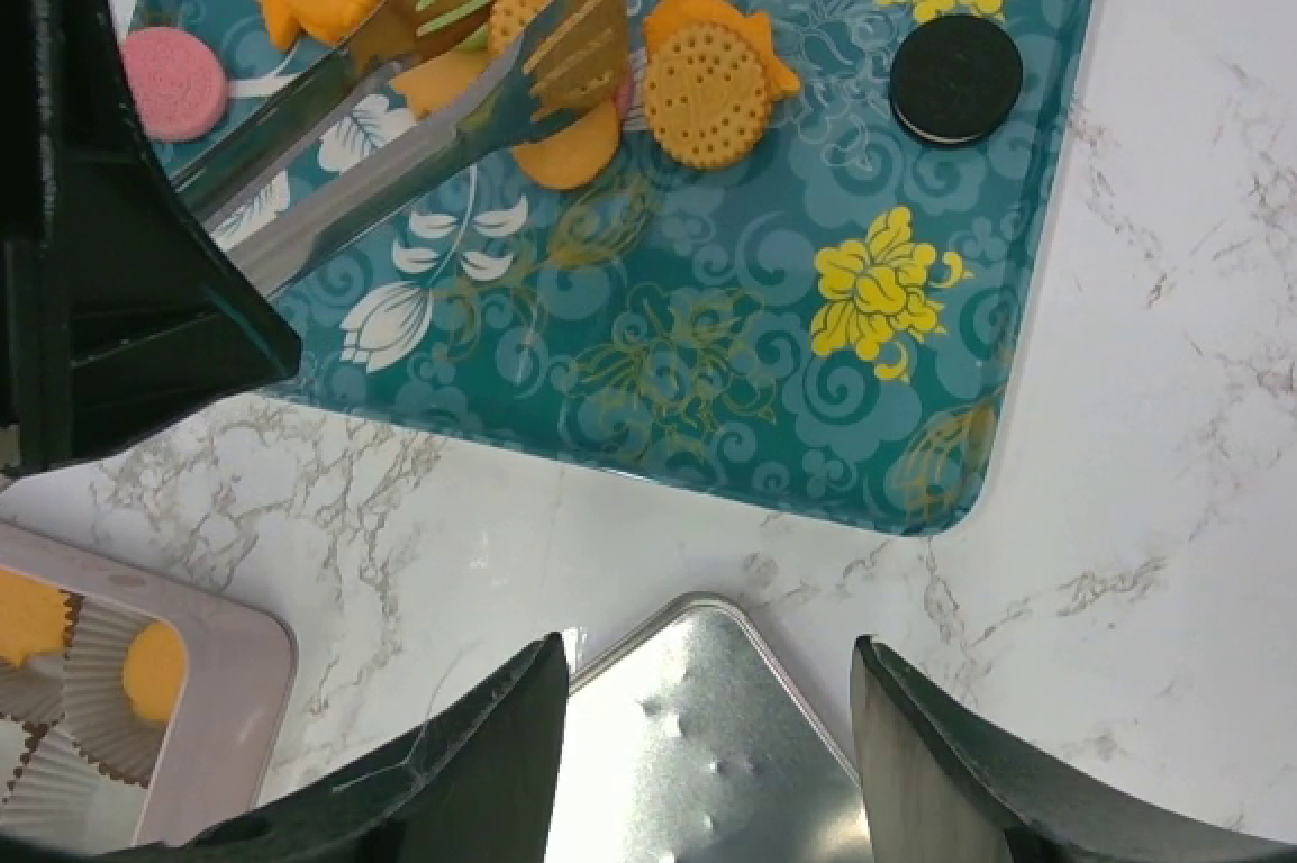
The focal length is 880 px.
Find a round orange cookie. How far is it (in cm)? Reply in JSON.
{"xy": [706, 88], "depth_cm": 31.3}
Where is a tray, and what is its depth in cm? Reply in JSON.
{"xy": [626, 324], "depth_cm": 33.3}
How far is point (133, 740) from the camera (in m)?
0.327
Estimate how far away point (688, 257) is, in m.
0.331
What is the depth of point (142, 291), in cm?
18.8
